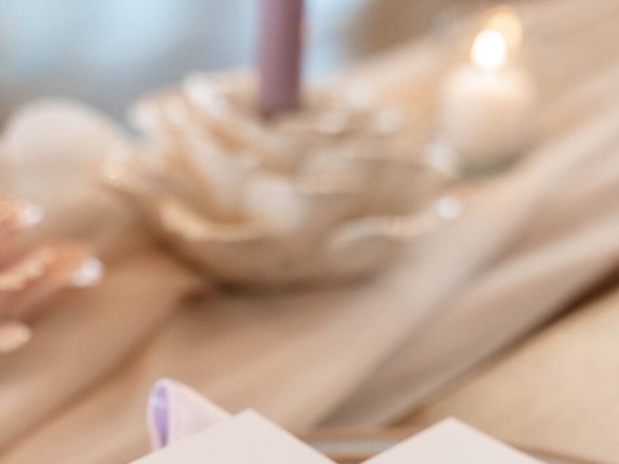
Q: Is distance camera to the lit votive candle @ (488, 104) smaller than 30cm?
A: no
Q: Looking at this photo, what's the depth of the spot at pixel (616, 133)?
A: 78.6cm
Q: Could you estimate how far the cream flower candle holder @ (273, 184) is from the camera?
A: 62.1cm
